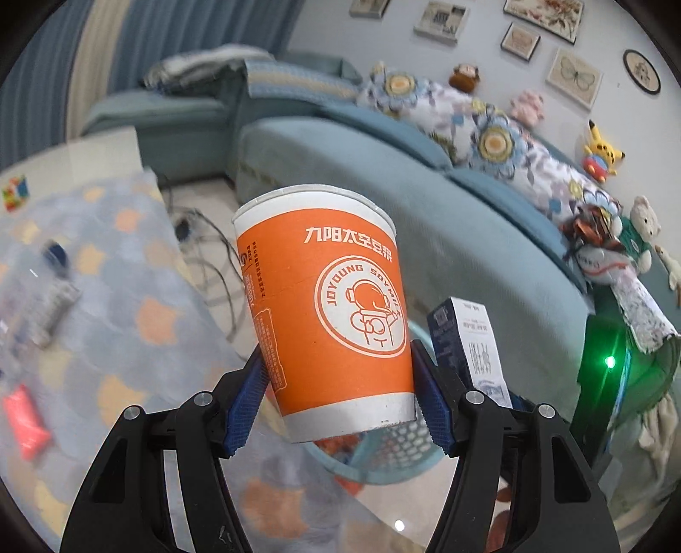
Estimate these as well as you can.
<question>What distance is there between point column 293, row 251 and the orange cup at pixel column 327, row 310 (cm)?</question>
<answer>2.7 centimeters.</answer>
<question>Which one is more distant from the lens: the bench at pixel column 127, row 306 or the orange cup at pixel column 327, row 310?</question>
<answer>The bench.</answer>
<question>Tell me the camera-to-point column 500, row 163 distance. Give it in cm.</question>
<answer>84.8 centimeters.</answer>
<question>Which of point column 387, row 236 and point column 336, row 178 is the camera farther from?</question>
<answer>Point column 336, row 178.</answer>
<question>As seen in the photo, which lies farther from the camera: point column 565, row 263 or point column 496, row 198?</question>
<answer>Point column 496, row 198.</answer>
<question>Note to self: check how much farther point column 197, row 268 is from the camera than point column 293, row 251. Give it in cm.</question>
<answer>67.3 centimeters.</answer>
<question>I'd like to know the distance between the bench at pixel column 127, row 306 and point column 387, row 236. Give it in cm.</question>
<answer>25.4 centimeters.</answer>
